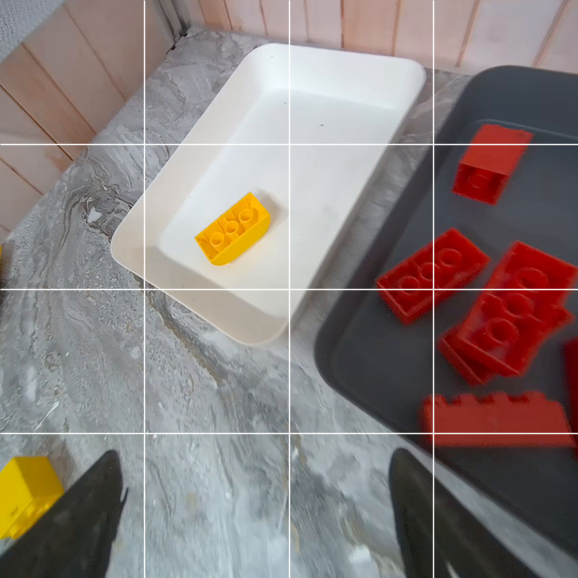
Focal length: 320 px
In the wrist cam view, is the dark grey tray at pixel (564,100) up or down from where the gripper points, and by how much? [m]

0.093 metres up

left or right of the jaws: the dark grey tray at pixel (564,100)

Right

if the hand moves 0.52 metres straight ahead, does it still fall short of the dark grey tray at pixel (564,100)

Nope

